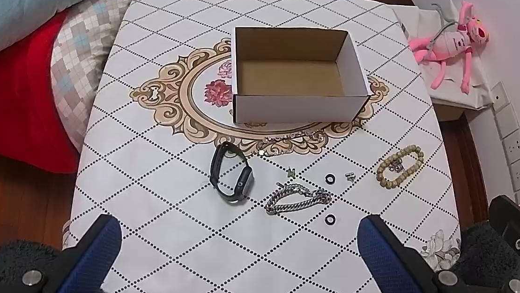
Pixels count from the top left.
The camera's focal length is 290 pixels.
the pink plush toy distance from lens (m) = 0.75
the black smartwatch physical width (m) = 0.05
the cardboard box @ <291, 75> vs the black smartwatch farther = cardboard box
